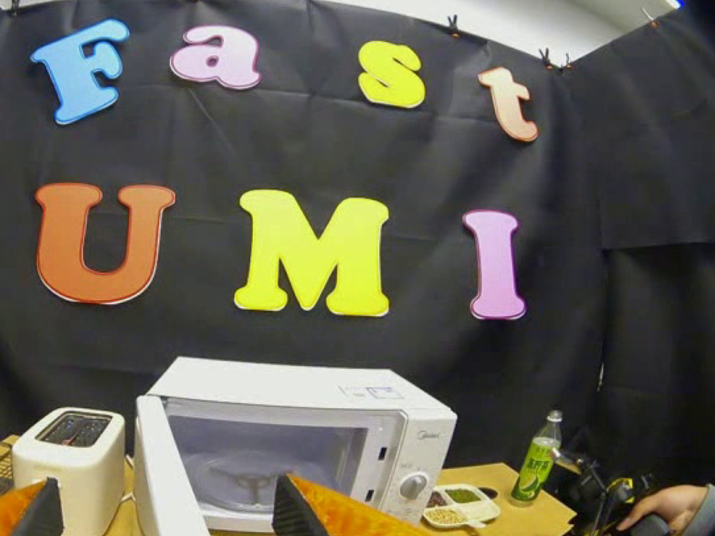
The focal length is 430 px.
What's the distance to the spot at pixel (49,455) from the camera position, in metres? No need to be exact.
Its depth is about 0.33 m.
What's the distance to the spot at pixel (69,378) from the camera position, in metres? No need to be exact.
Its depth is about 0.67 m.
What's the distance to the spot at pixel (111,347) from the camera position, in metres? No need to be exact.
Its depth is about 0.71 m.
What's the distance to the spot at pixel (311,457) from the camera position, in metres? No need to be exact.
Its depth is about 0.55 m.
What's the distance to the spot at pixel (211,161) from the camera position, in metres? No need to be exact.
Its depth is about 0.86 m.
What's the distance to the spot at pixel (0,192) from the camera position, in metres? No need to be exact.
Its depth is about 0.65 m.
